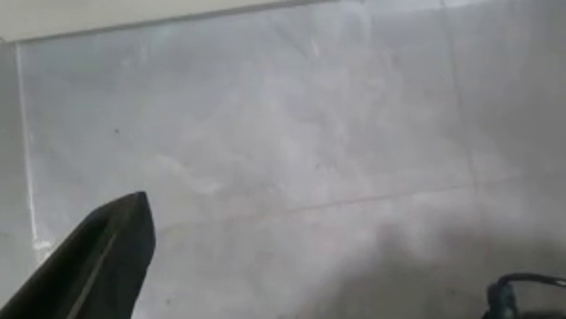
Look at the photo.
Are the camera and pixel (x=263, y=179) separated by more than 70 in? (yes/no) no
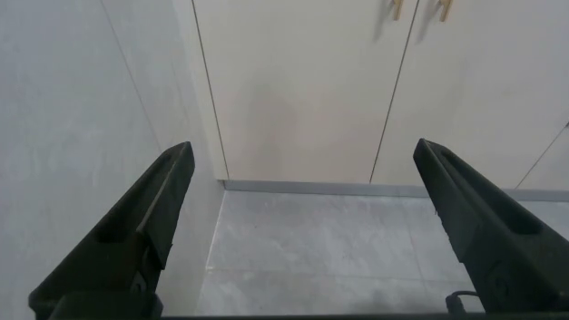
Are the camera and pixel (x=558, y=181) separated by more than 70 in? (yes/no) no
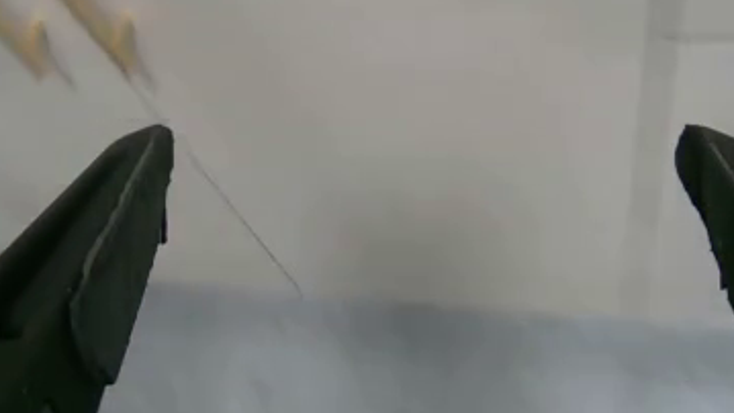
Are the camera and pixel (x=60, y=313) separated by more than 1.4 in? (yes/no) yes
